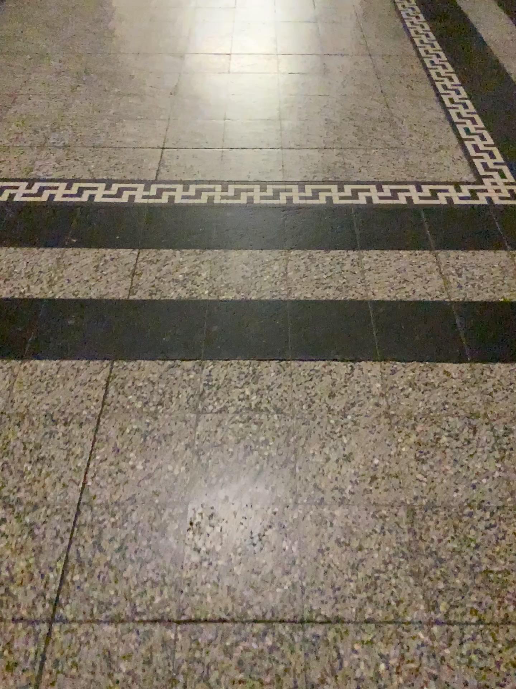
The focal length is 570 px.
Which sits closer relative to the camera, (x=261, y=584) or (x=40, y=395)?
(x=261, y=584)

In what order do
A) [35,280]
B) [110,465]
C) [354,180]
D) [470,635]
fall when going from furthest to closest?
[354,180]
[35,280]
[110,465]
[470,635]

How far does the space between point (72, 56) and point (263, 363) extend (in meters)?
1.94

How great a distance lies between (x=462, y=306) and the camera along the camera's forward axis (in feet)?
4.65

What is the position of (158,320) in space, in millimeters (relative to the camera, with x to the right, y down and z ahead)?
(-237, -41, 1376)

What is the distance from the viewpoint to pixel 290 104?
7.14 feet

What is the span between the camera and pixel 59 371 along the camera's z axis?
1.26 meters

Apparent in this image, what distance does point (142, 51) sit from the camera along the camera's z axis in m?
2.54

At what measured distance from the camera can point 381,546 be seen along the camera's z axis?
1.00 meters

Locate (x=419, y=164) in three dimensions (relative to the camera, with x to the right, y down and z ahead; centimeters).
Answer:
(54, -57, 188)

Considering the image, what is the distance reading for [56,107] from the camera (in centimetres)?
216

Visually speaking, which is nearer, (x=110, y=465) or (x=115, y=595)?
(x=115, y=595)

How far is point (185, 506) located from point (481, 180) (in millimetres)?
1404

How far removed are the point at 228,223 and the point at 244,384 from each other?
59cm

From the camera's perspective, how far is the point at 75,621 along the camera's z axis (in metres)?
0.92

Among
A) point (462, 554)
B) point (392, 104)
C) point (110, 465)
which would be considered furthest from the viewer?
point (392, 104)

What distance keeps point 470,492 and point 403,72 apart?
6.34ft

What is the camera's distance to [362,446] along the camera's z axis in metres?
1.14

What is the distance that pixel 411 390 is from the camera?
1232 mm

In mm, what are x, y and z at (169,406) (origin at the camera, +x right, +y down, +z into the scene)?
(-185, 146, 1203)

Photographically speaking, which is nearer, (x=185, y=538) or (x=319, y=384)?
(x=185, y=538)

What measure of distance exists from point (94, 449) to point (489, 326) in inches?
37.3

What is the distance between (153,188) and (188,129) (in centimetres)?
40
